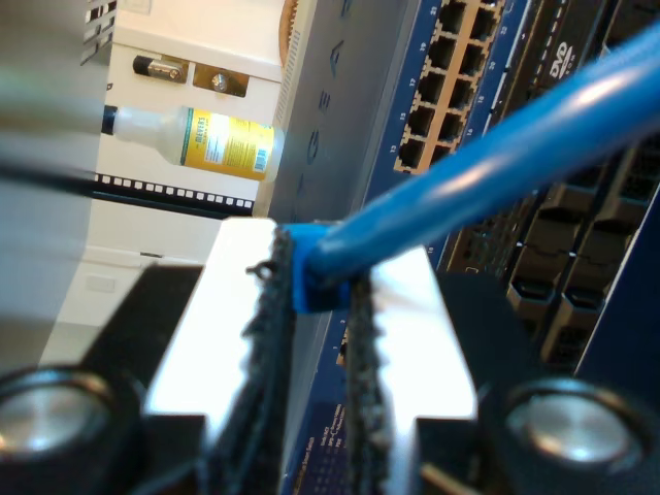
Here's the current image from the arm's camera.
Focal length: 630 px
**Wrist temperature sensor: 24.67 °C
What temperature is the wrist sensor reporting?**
The wrist sensor is reporting 24.67 °C.

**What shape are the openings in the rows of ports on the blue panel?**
Roughly square

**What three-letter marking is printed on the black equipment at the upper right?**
DVD

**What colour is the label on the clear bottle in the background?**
The label on the bottle is yellow.

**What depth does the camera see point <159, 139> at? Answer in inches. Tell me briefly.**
The camera sees point <159, 139> at a depth of 27.3 inches.

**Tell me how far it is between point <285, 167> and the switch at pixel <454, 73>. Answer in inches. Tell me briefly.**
The segment joining point <285, 167> and the switch at pixel <454, 73> has a length of 9.1 inches.

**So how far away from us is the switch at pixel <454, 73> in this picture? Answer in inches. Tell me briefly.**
In this image, the depth of the switch at pixel <454, 73> is roughly 10.2 inches.

